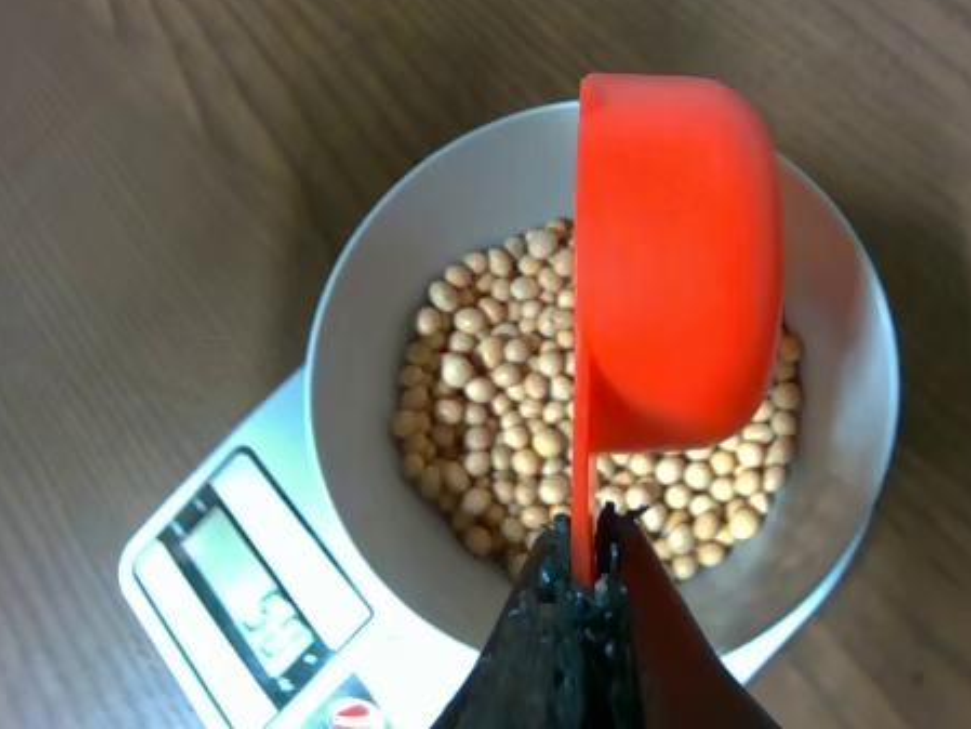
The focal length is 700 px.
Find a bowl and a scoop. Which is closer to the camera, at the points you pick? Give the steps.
Bowl: pixel (487, 189), depth ≈ 17.1 cm
Scoop: pixel (675, 206), depth ≈ 9.3 cm
Comparison: 9.3 < 17.1
Answer: scoop
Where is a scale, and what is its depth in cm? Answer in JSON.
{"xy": [297, 650], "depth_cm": 20.0}
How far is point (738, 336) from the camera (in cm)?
9.5
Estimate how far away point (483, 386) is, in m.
0.178
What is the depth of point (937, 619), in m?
0.194
